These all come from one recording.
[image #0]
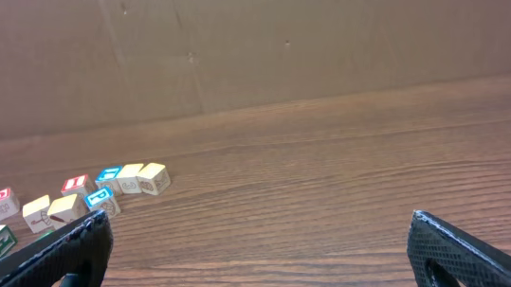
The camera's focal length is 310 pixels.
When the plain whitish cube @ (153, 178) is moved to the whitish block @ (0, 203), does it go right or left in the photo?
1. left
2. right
1
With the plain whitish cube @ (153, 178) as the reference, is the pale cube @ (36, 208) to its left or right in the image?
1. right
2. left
2
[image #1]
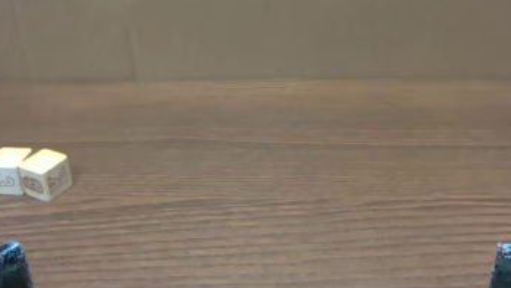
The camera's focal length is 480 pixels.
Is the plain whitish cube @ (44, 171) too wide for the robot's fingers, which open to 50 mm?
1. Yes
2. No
2
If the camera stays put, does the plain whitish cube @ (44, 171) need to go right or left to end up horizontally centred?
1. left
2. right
2
